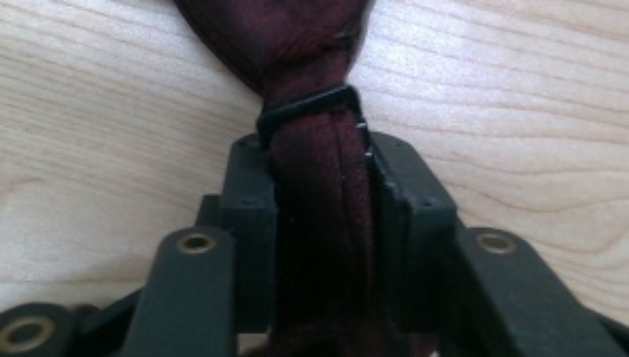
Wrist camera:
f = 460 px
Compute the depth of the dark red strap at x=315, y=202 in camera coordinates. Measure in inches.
The depth is 3.3 inches.

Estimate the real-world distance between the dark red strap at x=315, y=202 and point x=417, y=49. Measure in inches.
It comes to 2.0 inches.

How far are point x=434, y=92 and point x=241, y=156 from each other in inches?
Best guess: 2.0 inches.

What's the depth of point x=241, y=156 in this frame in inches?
3.7 inches.

